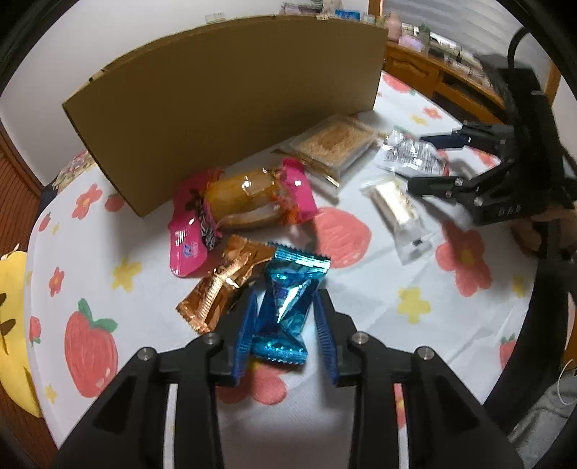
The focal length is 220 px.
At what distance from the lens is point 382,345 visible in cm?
7.1

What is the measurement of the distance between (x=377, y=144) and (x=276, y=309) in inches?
7.42

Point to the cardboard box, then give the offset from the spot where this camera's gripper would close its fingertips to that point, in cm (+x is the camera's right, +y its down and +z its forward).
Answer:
[230,109], offset (-4.2, -13.3, 1.2)

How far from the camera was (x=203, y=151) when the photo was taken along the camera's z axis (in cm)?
15.7

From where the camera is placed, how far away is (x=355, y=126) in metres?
0.191

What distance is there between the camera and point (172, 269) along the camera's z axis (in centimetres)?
13.7

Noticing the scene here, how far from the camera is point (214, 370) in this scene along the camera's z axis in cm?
6.4

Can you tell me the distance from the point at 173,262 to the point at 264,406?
110 millimetres

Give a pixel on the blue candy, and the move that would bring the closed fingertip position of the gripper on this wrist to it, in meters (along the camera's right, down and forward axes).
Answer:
[289,310], offset (0.002, 0.004, -0.015)

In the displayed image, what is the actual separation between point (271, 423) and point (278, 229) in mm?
124

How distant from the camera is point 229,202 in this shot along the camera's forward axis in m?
0.126

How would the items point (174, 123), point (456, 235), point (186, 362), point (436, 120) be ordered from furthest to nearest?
point (436, 120), point (456, 235), point (174, 123), point (186, 362)

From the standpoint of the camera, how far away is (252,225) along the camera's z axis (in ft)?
0.459

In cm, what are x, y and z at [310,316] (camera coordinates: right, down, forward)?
(1.4, 4.5, 12.2)

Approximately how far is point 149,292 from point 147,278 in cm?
1.1

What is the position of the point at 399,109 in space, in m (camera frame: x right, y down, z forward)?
(0.165, -0.191, 0.253)

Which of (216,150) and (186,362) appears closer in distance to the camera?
(186,362)

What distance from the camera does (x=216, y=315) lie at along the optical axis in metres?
0.116

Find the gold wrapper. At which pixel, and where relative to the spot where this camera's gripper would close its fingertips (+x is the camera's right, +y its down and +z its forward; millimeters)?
[220,289], offset (-36, -7, -15)
